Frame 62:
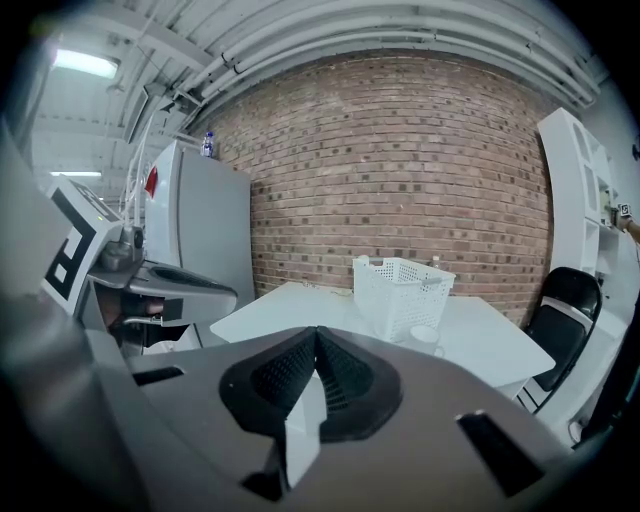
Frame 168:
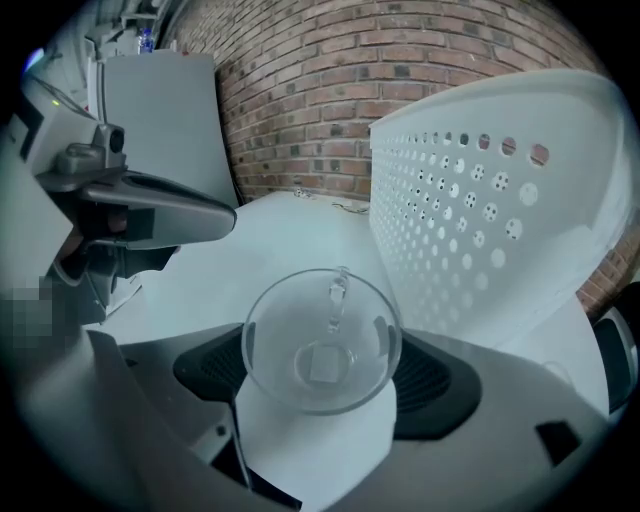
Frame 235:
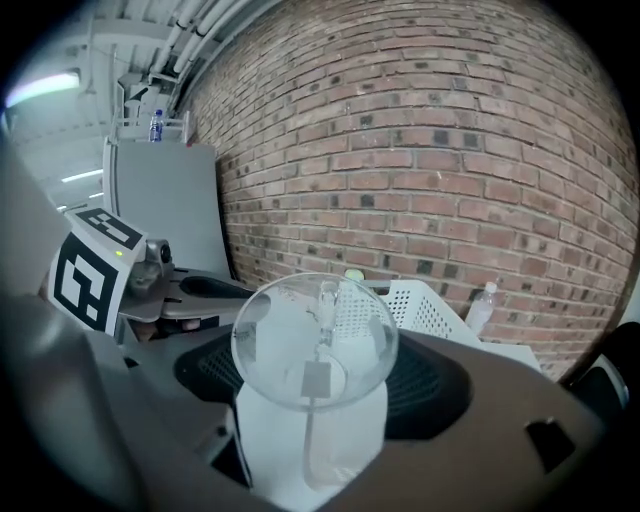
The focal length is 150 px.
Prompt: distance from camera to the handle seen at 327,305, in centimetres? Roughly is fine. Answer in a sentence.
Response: That's 10cm.

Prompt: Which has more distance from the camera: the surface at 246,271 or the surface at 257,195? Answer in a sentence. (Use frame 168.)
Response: The surface at 257,195 is deeper.

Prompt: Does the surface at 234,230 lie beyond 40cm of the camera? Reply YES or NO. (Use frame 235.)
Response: YES

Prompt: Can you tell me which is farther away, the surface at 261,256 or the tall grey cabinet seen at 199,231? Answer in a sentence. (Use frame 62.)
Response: The surface at 261,256 sits farther back.

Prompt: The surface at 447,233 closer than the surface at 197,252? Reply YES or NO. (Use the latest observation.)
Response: YES

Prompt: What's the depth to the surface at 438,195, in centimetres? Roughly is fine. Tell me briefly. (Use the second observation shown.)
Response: 9cm from the camera.

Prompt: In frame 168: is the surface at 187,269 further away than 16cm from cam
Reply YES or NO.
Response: YES

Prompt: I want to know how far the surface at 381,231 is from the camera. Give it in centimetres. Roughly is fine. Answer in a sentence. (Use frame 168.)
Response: The surface at 381,231 sits about 25cm away.

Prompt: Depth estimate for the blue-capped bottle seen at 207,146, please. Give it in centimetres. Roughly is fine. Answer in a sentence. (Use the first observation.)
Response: The camera is 64cm from the blue-capped bottle seen at 207,146.

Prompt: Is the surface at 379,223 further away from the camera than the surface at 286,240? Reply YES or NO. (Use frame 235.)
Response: NO

